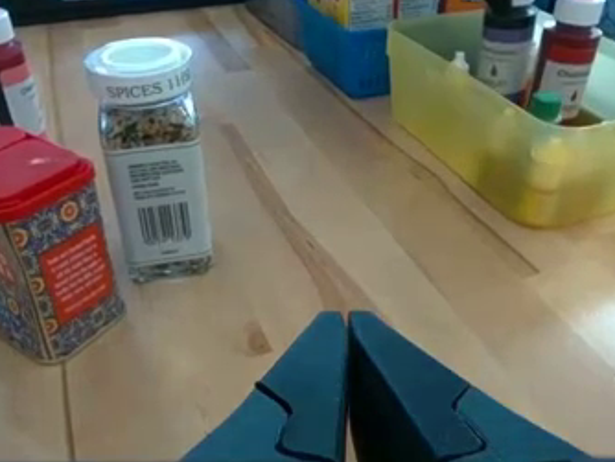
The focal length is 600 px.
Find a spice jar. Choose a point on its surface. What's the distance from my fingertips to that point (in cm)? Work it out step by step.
Where the fingertips would meet: pixel (358, 347), depth ≈ 10.9 cm
Spice jar: pixel (139, 69), depth ≈ 23.9 cm
Ahead = object depth - fingertip depth = 23.9 - 10.9 = 13.0 cm
Right of the fingertips ≈ -7.5 cm
Down from the fingertips ≈ -8.9 cm
Straight-line distance = √(ahead² + right² + down²) = √(13.0² + (-7.5)² + (-8.9)²) = 17.4 cm
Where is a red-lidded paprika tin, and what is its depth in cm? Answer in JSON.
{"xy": [6, 183], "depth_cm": 22.0}
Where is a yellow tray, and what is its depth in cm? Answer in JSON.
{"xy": [558, 173], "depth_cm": 30.9}
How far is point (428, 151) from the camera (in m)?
0.405
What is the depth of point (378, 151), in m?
0.406
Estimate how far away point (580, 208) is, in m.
0.332
